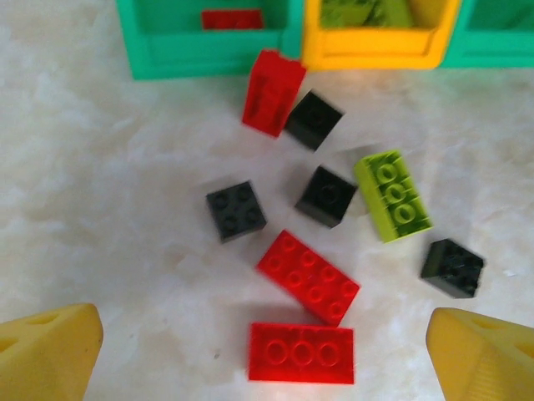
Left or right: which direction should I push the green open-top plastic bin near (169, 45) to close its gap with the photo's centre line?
right
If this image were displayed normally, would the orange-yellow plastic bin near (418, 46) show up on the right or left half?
right
